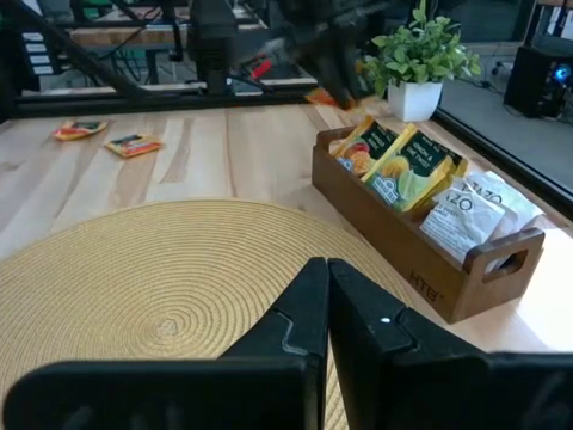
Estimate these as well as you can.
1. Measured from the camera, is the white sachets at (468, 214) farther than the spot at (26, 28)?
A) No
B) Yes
A
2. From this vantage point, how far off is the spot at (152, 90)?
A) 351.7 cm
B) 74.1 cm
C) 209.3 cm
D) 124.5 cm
B
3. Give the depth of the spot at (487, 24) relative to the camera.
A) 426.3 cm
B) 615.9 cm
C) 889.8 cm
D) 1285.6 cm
A
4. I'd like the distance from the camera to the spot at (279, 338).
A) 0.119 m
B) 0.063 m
B
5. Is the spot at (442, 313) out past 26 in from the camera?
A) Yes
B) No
B
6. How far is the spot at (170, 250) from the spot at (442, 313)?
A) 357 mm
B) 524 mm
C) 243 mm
C
